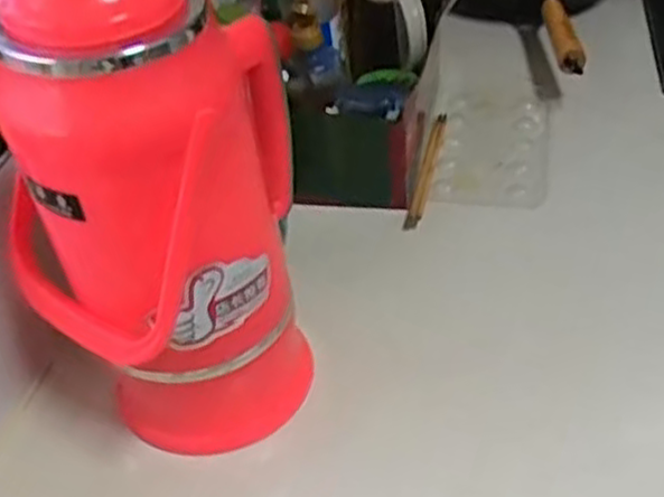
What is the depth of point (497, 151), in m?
0.91
